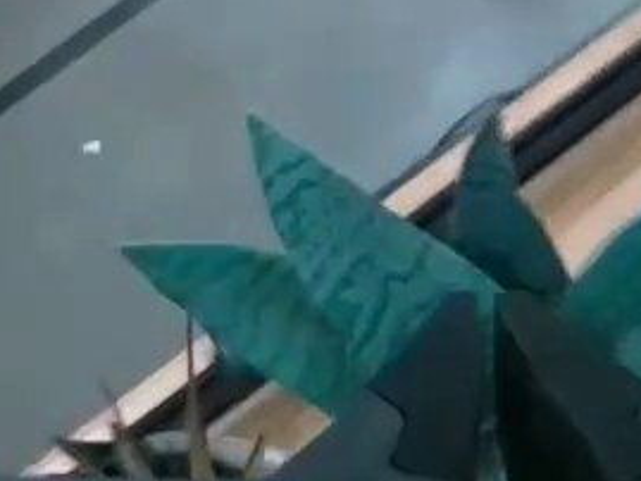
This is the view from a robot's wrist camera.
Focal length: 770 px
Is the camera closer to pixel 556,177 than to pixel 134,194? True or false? True
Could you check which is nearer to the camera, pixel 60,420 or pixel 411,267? When pixel 60,420 and pixel 411,267 are compared by distance to the camera, the closer is pixel 411,267.
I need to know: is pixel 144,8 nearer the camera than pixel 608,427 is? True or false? False
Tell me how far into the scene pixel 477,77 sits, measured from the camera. The estimated depth of pixel 477,77 from the camera is 1.38 metres.
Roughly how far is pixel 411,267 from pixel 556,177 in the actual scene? From pixel 411,267 to pixel 556,177 it is 0.22 metres.
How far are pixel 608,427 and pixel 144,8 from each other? A string stretched from pixel 608,427 to pixel 144,8 would measure 1.81 metres.
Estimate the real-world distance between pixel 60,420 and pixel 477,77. In the real scene, pixel 60,420 and pixel 477,77 are separated by 0.96 metres, point to point.
